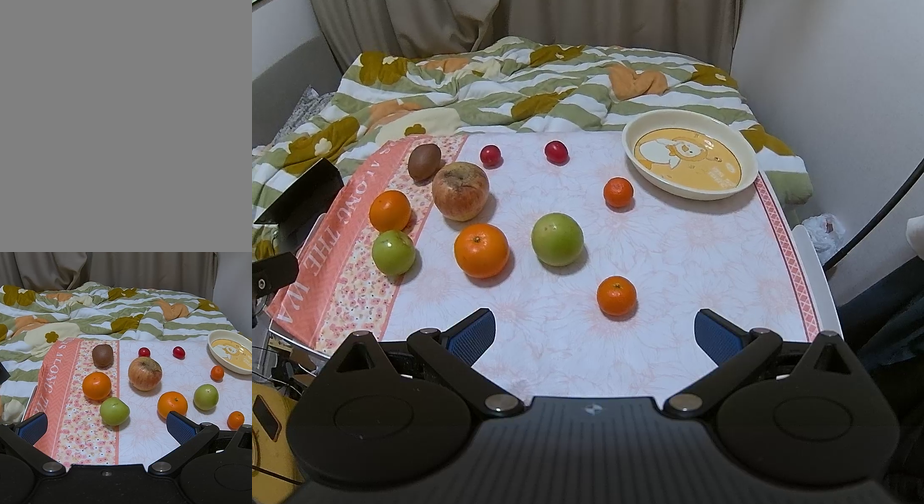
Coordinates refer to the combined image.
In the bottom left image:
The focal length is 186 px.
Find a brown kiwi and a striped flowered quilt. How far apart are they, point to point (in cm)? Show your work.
Brown kiwi: at (102, 355), depth ~ 44.2 cm
Striped flowered quilt: at (83, 318), depth ~ 104.3 cm
Gap across the image ~ 30.2 cm
Depth gap = 104.3 - 44.2 = 60.1 cm
Straight-line distance = sqrt(gap across the image**2 + depth gap**2) = sqrt(30.2**2 + 60.1**2) = 67.3 cm
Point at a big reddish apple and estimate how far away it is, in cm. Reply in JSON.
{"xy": [145, 373], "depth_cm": 35.6}
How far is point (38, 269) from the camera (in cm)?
125.6
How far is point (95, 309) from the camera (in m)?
1.094
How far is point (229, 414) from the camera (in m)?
0.333
